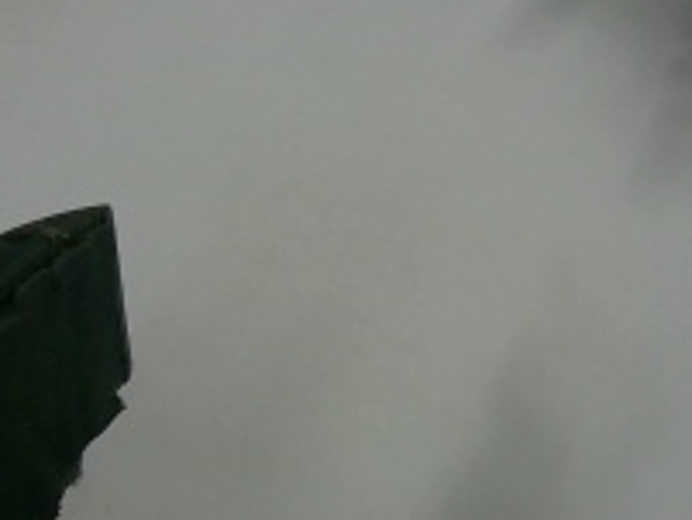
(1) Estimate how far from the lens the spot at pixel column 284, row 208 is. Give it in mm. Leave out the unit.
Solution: 228
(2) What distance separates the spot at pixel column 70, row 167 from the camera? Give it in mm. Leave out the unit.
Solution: 233
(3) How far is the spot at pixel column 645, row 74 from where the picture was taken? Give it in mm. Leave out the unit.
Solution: 282
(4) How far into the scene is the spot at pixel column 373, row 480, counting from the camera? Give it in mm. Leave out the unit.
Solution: 177
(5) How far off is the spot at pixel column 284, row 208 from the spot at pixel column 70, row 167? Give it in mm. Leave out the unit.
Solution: 66
